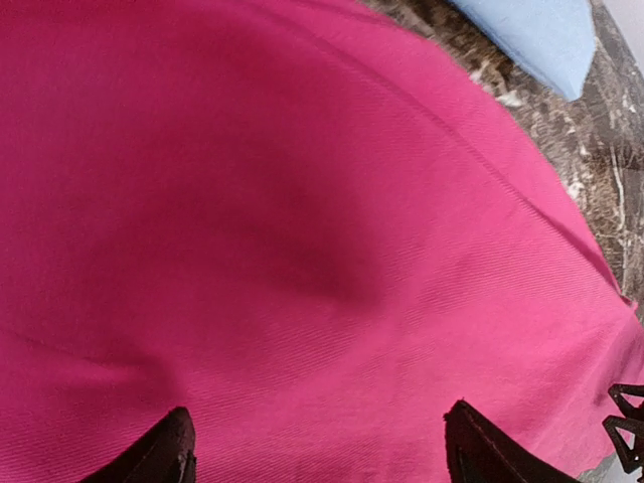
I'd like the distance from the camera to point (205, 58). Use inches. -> 3.7 inches or so.
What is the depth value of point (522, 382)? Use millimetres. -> I'd estimate 165 millimetres.
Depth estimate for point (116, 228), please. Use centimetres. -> Its depth is about 9.2 centimetres.
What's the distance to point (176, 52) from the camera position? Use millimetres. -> Its depth is about 92 millimetres.
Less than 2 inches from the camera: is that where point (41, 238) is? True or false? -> False.
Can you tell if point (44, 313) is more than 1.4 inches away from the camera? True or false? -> True.
